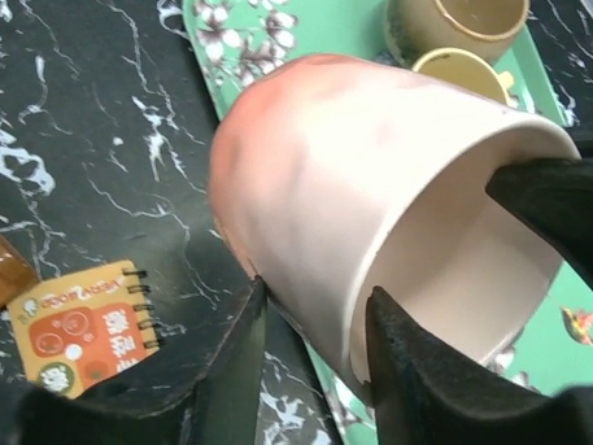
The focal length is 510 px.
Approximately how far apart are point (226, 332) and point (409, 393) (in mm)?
43

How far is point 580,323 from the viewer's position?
1.460 ft

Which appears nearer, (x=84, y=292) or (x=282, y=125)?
(x=282, y=125)

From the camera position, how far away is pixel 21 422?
0.109ft

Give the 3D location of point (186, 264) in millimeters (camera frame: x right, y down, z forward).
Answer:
(-78, 30, 367)

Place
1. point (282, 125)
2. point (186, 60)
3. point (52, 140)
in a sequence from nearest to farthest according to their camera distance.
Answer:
point (282, 125) → point (52, 140) → point (186, 60)

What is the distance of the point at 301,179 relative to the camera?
124 millimetres

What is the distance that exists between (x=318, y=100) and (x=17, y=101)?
0.30 metres

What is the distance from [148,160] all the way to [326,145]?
0.906ft

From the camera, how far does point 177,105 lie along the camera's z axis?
1.264 feet

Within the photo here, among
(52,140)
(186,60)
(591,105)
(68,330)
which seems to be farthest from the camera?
(591,105)

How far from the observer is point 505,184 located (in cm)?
14.3

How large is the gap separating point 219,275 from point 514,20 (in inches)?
11.55

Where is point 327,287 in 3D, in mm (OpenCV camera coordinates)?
(7, 14, 113)

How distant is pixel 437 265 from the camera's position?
16.8cm

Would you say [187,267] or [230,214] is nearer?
[230,214]

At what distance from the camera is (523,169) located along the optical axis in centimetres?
13.9

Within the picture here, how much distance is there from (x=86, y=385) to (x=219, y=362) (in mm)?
280

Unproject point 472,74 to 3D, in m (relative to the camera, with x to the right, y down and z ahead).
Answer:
(0.125, -0.105, 0.355)

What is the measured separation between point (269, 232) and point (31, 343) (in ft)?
0.85

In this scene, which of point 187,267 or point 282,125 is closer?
point 282,125

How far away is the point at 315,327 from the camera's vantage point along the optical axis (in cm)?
12.2

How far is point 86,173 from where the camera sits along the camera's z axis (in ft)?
1.18
